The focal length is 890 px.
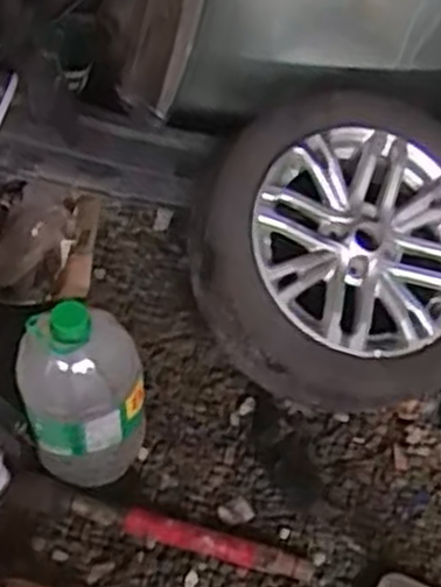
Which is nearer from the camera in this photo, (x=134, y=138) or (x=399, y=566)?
(x=399, y=566)

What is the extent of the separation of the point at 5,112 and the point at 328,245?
0.591m

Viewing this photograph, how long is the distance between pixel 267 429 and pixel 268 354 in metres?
0.158

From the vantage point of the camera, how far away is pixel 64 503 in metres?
1.389

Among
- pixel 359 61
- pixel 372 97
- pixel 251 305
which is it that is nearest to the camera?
pixel 251 305

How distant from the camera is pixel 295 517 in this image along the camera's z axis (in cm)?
142.7

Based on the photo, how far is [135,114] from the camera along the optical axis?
5.041ft

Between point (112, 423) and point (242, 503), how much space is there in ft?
0.913

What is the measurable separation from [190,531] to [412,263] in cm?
57.9

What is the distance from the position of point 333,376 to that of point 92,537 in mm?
455

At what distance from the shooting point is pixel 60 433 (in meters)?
1.252

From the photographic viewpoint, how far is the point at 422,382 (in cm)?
148.7

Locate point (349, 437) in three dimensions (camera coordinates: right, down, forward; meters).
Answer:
(0.218, 0.244, 1.523)

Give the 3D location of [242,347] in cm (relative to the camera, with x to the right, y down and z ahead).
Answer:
(3.4, 8.7, 142.9)

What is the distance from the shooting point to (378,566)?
55.86 inches

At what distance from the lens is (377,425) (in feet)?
5.092

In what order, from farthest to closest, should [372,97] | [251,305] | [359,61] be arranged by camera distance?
[359,61], [372,97], [251,305]

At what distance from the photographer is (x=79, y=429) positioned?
4.096ft

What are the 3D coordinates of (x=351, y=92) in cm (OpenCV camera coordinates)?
(23.4, -36.0, 160.7)

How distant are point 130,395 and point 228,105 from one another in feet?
2.777

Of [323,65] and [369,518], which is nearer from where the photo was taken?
[369,518]

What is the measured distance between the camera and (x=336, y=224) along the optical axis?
1.502 metres
